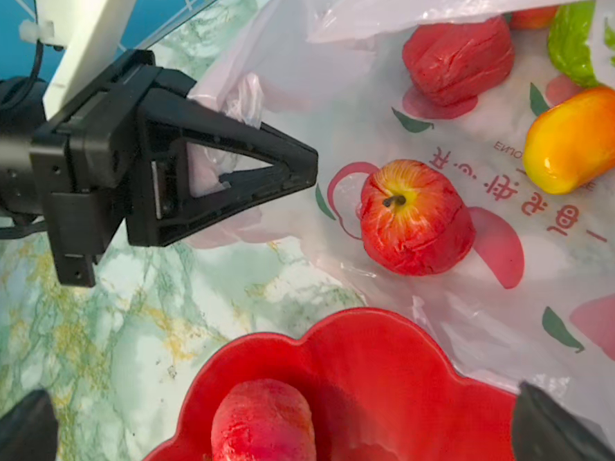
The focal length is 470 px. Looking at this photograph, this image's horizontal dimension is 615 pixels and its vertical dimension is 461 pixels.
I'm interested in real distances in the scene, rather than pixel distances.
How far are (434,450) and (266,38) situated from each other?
224 millimetres

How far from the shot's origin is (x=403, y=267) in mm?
290

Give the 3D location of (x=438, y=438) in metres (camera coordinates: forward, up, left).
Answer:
(0.275, -0.102, -0.069)

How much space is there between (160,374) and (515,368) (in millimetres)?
240

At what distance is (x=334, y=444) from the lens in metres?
0.301

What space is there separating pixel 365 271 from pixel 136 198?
184mm

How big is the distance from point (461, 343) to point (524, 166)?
0.123m

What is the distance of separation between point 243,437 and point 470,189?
21.2 cm

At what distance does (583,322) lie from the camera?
28.6 centimetres

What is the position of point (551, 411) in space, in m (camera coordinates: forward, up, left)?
(0.091, -0.029, -0.043)

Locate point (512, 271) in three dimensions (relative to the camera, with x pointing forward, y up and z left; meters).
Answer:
(0.308, -0.021, -0.128)

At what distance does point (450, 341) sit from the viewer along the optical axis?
30.4cm

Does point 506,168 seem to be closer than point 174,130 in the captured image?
No

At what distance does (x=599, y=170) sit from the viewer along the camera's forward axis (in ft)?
0.967

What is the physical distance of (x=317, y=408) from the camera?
300 millimetres

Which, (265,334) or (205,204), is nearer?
(205,204)

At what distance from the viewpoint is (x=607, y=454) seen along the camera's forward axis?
80 mm

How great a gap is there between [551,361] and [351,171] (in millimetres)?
174

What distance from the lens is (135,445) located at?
344 millimetres

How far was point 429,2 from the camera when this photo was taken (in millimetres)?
180

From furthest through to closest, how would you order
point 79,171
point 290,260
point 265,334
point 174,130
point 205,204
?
1. point 290,260
2. point 265,334
3. point 205,204
4. point 174,130
5. point 79,171

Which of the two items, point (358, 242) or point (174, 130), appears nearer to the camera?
point (174, 130)

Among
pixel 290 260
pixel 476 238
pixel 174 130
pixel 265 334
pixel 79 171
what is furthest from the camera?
pixel 290 260
